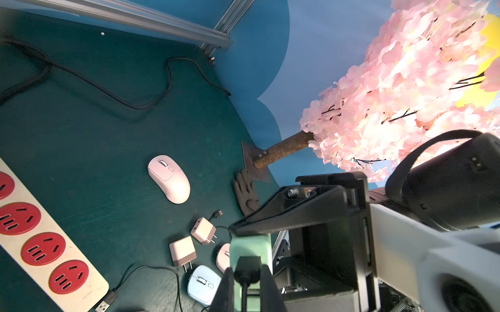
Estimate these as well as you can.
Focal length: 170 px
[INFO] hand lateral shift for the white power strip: Left by 0.22 metres.
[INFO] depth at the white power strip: 0.22 metres.
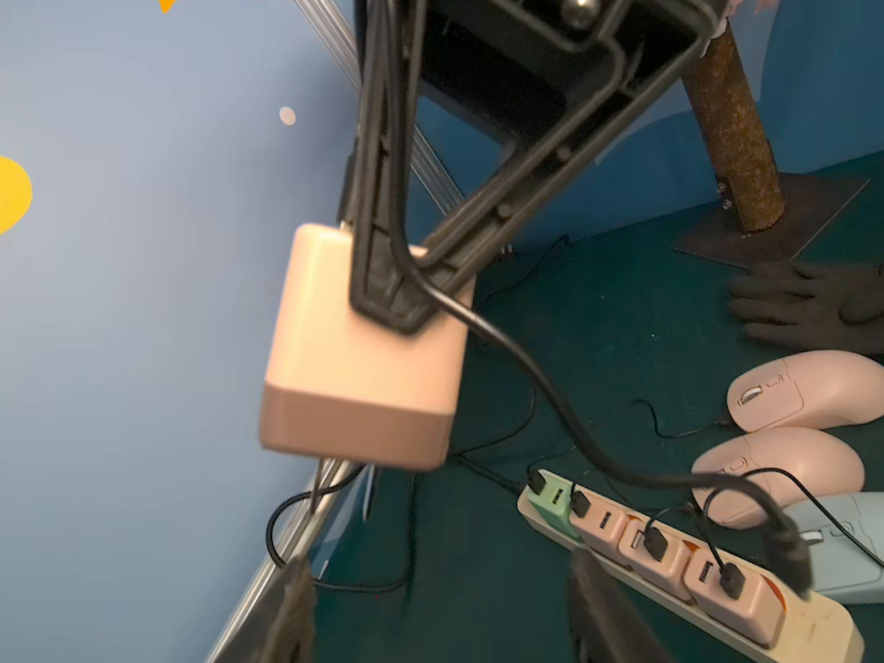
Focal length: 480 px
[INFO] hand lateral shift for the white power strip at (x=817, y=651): Right by 0.21 metres.
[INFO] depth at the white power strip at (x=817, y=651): 0.27 metres.
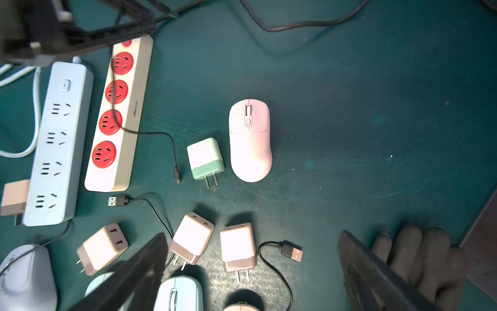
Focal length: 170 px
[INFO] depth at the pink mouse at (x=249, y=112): 0.25 metres.
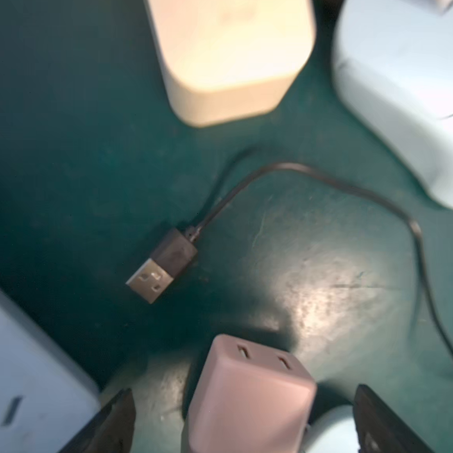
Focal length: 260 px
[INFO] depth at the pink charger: 0.09 metres.
